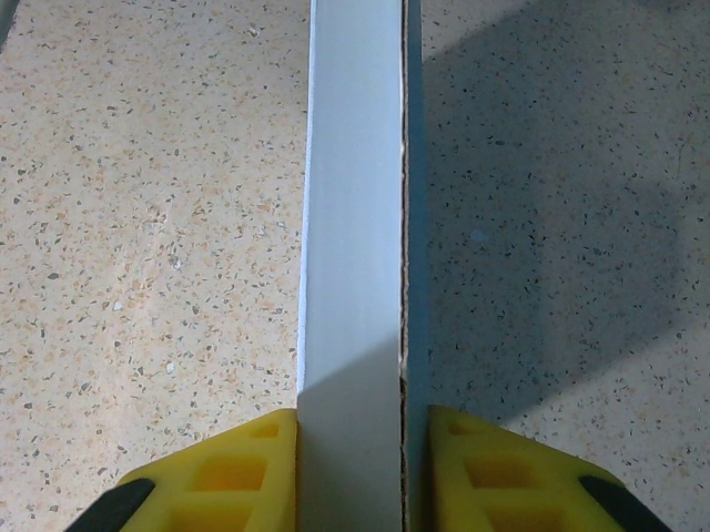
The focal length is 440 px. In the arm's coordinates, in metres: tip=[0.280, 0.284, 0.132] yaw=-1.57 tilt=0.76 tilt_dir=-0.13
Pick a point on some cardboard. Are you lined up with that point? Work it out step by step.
Cardboard: pixel (363, 354)
Spot straight below the gripper: (363, 431)
Offset right in the picture ≈ -0.001 m
Offset up in the picture ≈ 0.015 m
Picture right, in the arm's axes = (cos(yaw), sin(yaw)) = (cos(-1.57), sin(-1.57)) = (0.001, -1.000)
Picture up, in the arm's axes = (-sin(yaw), cos(yaw)) = (1.000, 0.001)
Move = offset right × picture right + offset up × picture up = -0.001 × (0.001, -1.000) + 0.015 × (1.000, 0.001) = (0.015, 0.001) m
Goal = tip + move = (0.280, 0.284) + (0.015, 0.001) = (0.295, 0.285) m
Distance to move = √(0.015² + 0.001²) = 0.015 m
Lined up (within 0.02 m)? 0.015 < 0.02, so yes
